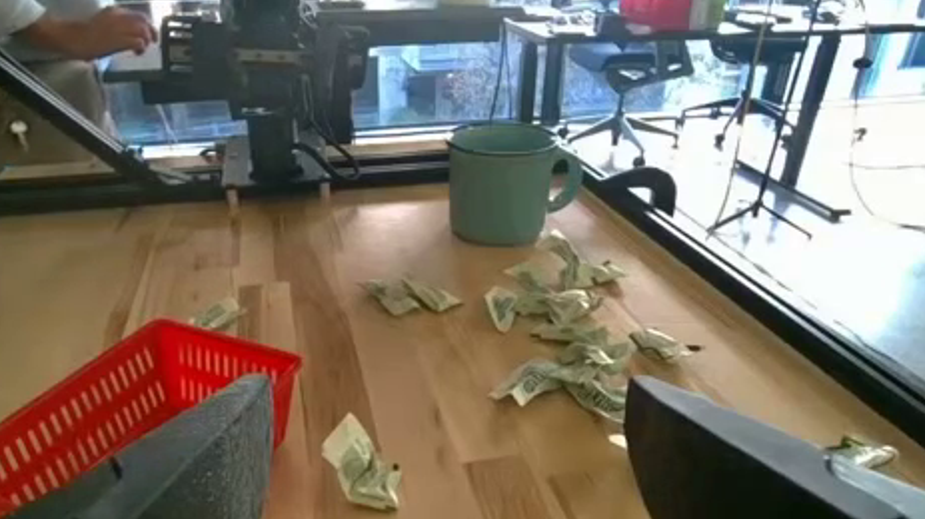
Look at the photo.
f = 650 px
Where does the stray sachet located at (370, 478) sit, left or right, with respect to the gripper?
Left
Given the gripper's current pointing direction, how far ahead of the fingertips is the basket located at (174, 360) (centimeters)?
27.9 centimeters
find the forward offset of the stray sachet located at (370, 478) from the fingertips along the approach axis
Report lengths in centimeters.
21.9 centimeters
In the gripper's own frame, where vertically is the stray sachet located at (370, 478) compared with the gripper's line of pointing (centimeters)?
Down by 17.8 centimeters
Relative to my gripper, is the basket located at (174, 360) on the left or the right?
Left
